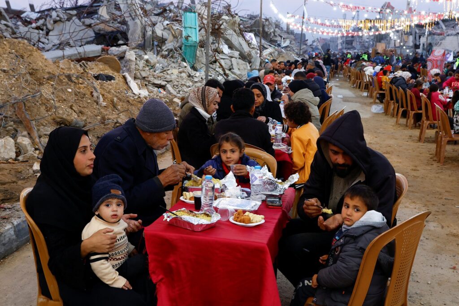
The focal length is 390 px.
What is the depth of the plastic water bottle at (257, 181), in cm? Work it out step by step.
Edge pixels: (255, 166), (257, 201)
Physical size ≈ 27.2 cm
Apparent size = √((257 - 255)² + (201 - 166)²) = 35 px
Depth = focal length × physical size / apparent size = 390 × 27.2 / 35 = 303.1 cm
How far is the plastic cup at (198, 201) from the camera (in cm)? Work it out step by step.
Edge pixels: (197, 193), (198, 210)
Physical size ≈ 13.0 cm
Apparent size = √((198 - 197)² + (210 - 193)²) = 17 px
Depth = focal length × physical size / apparent size = 390 × 13.0 / 17 = 298.2 cm
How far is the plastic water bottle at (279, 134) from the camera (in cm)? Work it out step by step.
Edge pixels: (278, 122), (278, 143)
Physical size ≈ 26.8 cm
Apparent size = 143 - 122 = 21 px
Depth = focal length × physical size / apparent size = 390 × 26.8 / 21 = 497.7 cm
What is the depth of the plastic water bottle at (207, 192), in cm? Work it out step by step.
Edge pixels: (207, 175), (207, 213)
Physical size ≈ 27.3 cm
Apparent size = 213 - 175 = 38 px
Depth = focal length × physical size / apparent size = 390 × 27.3 / 38 = 280.2 cm
